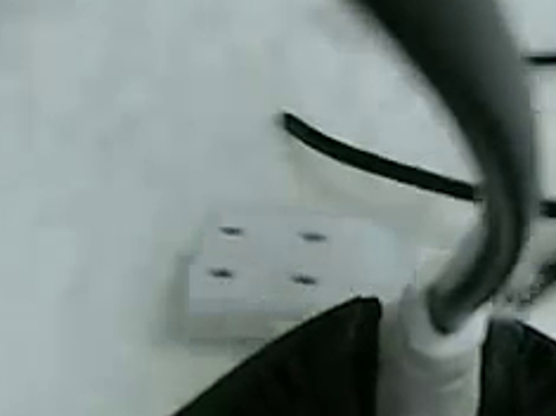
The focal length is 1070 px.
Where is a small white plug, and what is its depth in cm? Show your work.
Pixel: (431, 367)
Endpoints: (377, 393), (475, 406)
Apparent size = √((475 - 377)² + (406 - 393)²) = 99 px
Real size ≈ 1.2 cm
Distance from the camera = focal length · real size / apparent size = 1070 · 1.2 / 99 = 13.0 cm
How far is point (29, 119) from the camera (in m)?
0.328
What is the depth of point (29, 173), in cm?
31.6
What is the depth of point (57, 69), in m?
0.339
